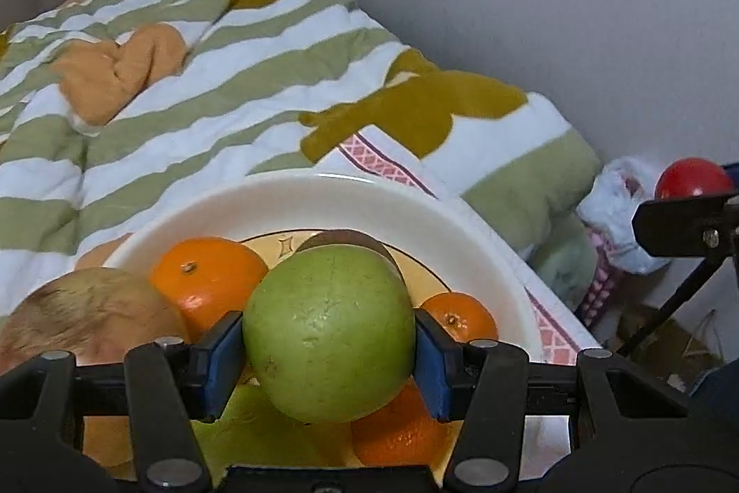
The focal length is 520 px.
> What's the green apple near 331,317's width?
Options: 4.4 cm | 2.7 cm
4.4 cm
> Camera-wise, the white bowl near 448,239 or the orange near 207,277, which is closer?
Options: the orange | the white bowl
the orange
